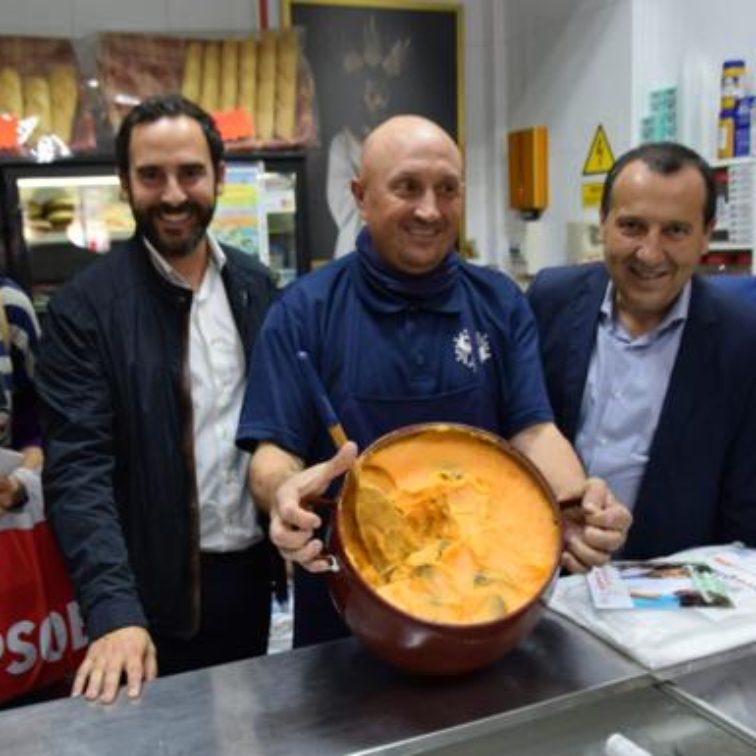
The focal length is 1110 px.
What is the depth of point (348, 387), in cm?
126.9
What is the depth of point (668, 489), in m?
1.42
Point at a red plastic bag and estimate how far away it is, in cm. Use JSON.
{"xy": [16, 613], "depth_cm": 137.5}
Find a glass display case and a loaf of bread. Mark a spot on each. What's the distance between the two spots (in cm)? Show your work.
Glass display case: at (99, 216), depth ≈ 276.6 cm
Loaf of bread: at (287, 85), depth ≈ 285.4 cm
Difference in the image plane ≈ 58.2 cm
Depth difference = 285.4 − 276.6 = 8.8 cm
Straight-line distance = √(difference in the image plane² + depth difference²) = √(58.2² + 8.8²) = 58.9 cm
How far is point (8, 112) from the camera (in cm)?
263.9
